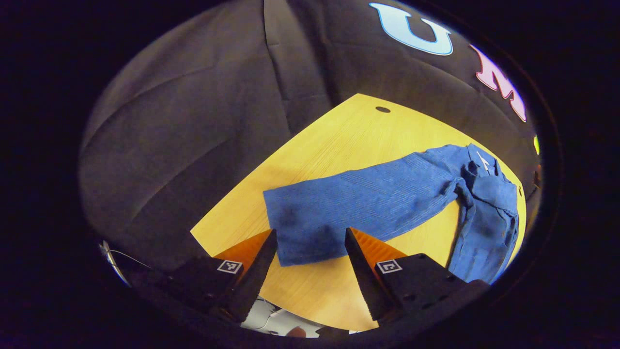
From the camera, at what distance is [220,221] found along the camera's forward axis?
0.199 m

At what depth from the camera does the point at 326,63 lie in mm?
512

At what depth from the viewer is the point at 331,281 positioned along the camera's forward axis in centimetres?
14.3

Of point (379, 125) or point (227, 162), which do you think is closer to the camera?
point (379, 125)

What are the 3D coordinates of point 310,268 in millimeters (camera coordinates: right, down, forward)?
(0, 124, 156)

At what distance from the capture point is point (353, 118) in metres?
0.403

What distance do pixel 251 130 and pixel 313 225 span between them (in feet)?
1.890

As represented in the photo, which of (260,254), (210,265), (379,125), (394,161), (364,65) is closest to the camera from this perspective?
(210,265)

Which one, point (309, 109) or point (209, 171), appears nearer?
point (209, 171)

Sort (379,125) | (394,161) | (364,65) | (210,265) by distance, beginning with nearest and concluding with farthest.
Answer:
(210,265) → (394,161) → (379,125) → (364,65)

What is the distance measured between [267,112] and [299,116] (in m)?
0.183

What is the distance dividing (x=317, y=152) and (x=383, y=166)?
132 mm

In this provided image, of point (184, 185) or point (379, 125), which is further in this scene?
point (184, 185)

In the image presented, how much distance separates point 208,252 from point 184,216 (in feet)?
1.677

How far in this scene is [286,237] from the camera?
7.27 inches

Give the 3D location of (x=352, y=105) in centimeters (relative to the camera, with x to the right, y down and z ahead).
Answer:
(14.9, -28.4, 47.3)

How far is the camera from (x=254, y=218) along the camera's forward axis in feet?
0.672

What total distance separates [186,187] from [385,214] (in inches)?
25.45

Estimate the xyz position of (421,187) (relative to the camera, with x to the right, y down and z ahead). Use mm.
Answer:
(202, 20, 229)

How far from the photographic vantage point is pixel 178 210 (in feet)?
1.484

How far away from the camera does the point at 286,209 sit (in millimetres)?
213

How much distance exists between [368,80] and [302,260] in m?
0.718

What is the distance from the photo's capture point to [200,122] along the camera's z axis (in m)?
0.414
